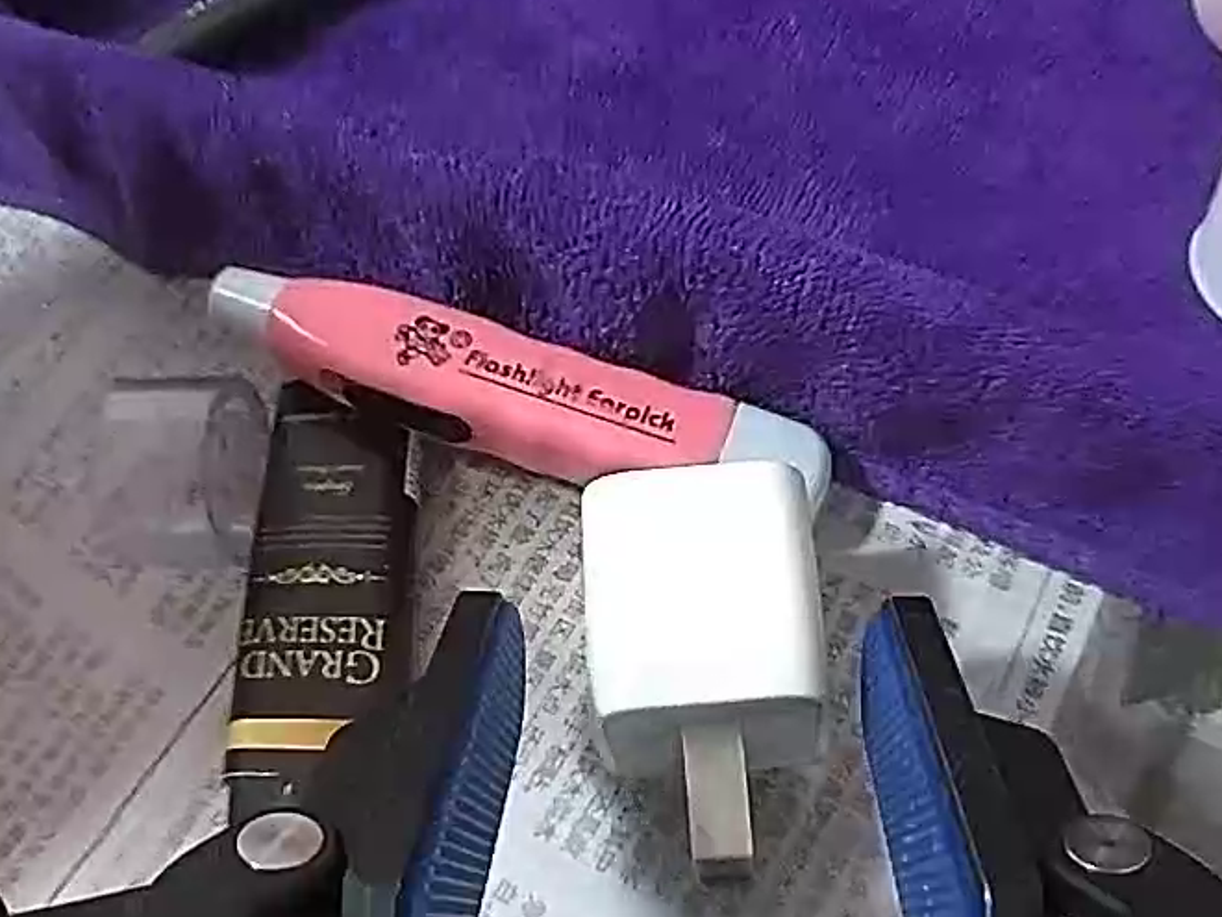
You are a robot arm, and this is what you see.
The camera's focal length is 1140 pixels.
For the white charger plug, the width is 2.5 cm.
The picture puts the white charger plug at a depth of 11.6 cm.
